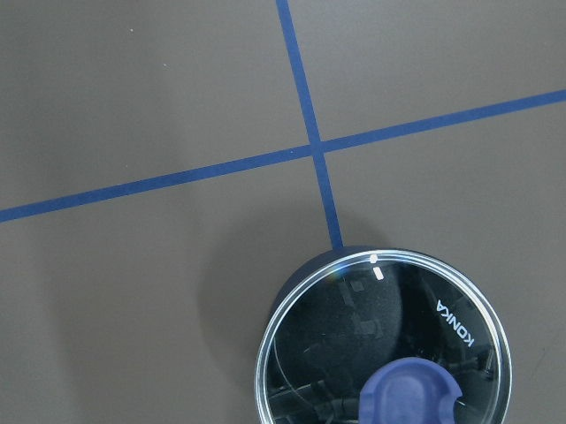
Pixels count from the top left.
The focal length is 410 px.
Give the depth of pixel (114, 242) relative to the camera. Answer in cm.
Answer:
35.2 cm
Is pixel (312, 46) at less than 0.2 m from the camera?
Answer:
No
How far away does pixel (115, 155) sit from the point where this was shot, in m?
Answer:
0.351 m
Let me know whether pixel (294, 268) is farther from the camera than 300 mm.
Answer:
Yes
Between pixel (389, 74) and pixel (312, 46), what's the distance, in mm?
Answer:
72 mm
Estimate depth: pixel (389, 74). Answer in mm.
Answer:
361 mm
